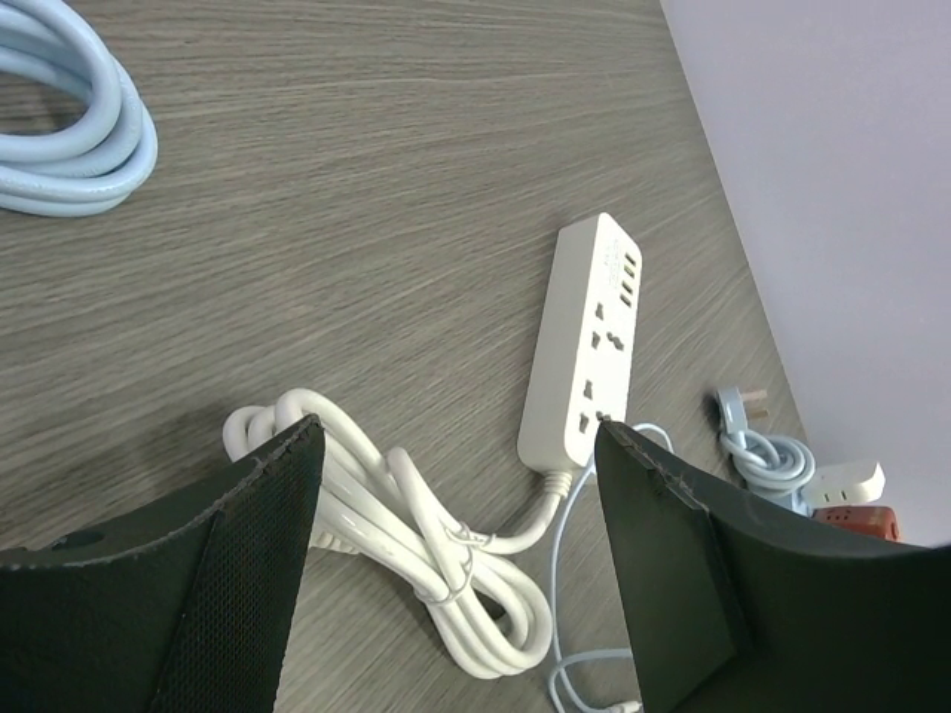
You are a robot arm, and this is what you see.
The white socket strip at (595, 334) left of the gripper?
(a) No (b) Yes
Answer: a
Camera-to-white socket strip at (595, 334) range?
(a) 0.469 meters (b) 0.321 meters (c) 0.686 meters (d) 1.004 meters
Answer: b
